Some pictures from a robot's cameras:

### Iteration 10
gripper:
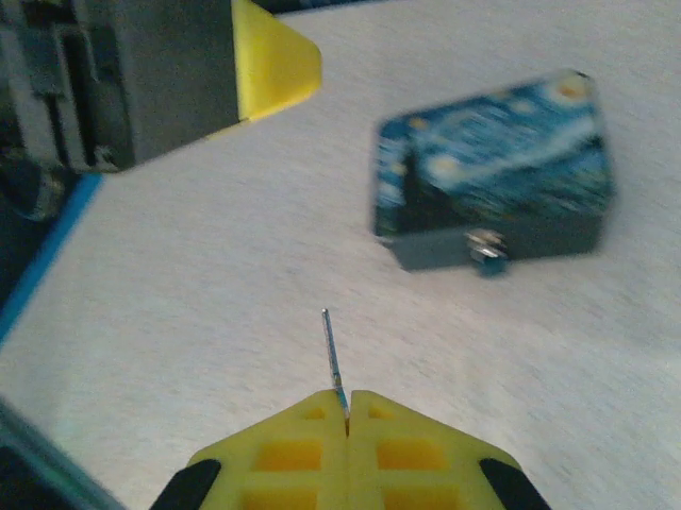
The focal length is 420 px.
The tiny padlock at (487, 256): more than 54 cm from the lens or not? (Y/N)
N

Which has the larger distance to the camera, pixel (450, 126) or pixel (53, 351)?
Pixel (53, 351)

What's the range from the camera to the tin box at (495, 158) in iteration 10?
32.0 cm

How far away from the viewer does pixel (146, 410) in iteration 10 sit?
45.6 cm


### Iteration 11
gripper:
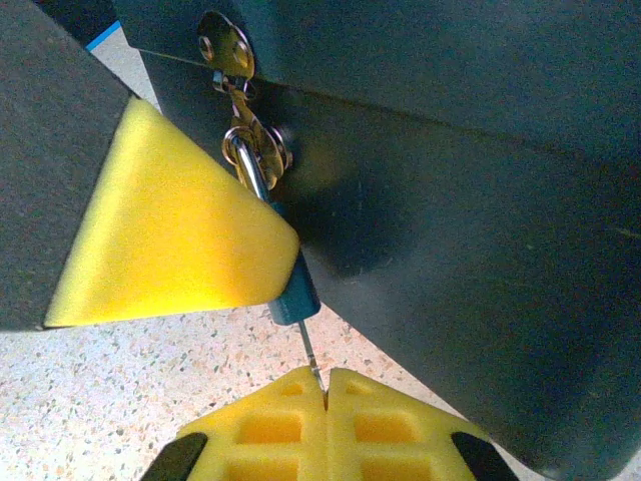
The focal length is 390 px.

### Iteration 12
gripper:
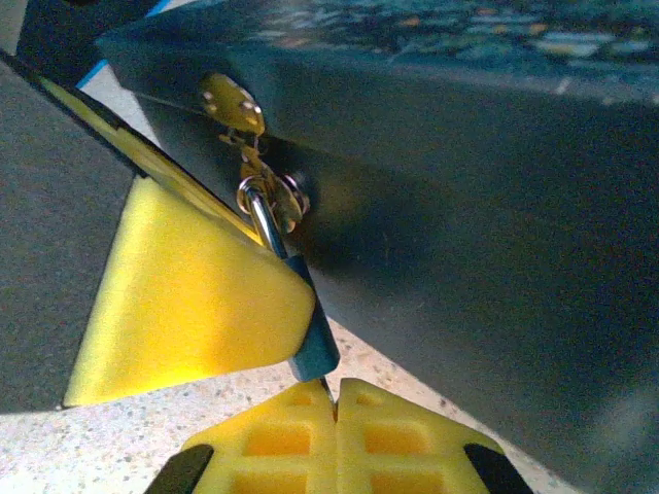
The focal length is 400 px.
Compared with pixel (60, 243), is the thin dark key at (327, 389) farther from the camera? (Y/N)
Y


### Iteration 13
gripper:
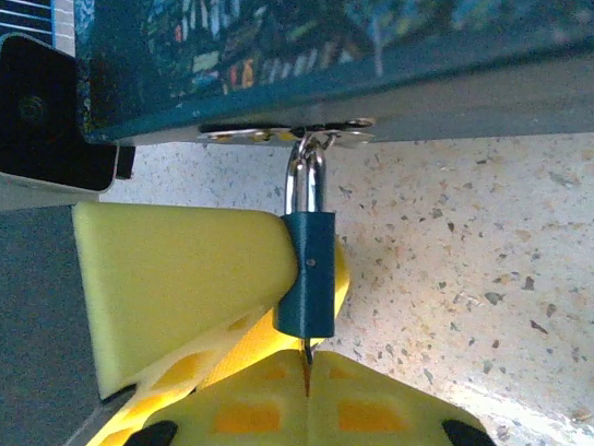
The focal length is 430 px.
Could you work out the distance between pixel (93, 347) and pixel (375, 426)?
4.8 cm

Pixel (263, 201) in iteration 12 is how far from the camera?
9.3 cm

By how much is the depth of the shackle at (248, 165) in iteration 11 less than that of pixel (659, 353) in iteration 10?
20.2 cm

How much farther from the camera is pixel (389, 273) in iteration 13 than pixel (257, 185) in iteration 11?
4.9 cm

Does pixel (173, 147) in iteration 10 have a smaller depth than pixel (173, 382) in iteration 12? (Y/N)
N

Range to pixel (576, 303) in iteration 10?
32.3 cm

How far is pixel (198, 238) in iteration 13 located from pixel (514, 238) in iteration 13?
7.5 cm

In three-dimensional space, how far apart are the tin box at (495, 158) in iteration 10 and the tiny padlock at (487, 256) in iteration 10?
7.7 cm

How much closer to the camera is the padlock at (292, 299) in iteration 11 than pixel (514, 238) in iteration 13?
2.2 cm

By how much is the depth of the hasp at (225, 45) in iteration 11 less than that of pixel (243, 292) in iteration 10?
39.1 cm

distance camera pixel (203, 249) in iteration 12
6.1 cm

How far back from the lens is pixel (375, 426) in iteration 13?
7.4 cm

